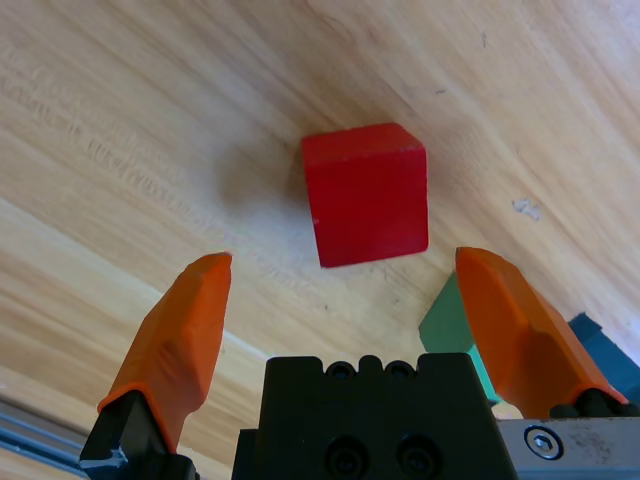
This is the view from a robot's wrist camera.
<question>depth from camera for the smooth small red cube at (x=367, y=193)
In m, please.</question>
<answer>0.129 m.</answer>
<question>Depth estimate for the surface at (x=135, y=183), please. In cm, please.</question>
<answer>16.5 cm.</answer>
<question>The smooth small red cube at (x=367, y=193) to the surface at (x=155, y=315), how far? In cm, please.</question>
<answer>7.3 cm.</answer>
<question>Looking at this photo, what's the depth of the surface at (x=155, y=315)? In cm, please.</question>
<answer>10.3 cm.</answer>
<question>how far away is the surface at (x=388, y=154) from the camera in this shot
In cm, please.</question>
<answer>12.3 cm.</answer>
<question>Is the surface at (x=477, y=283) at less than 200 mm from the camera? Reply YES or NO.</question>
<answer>YES.</answer>
